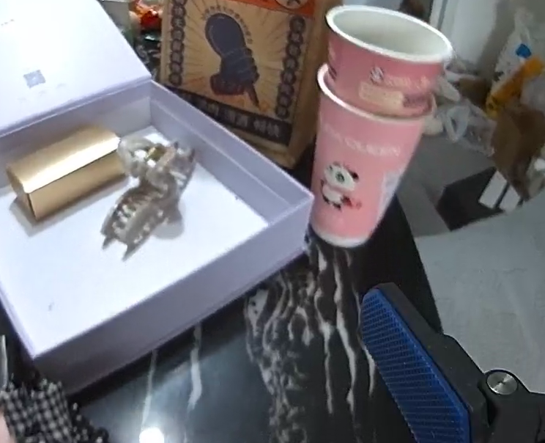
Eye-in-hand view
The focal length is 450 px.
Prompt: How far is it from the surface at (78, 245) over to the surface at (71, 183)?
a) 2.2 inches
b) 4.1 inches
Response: a

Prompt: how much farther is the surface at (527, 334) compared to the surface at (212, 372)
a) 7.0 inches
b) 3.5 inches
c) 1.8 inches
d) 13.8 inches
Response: d

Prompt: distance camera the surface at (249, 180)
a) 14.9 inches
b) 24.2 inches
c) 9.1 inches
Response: a

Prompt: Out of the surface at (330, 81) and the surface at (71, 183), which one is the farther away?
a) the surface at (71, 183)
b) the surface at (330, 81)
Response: a

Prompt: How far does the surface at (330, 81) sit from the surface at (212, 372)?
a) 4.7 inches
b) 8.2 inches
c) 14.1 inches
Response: b

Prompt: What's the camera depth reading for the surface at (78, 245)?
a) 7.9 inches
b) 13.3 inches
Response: b

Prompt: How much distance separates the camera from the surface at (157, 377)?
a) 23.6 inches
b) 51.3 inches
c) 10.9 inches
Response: c

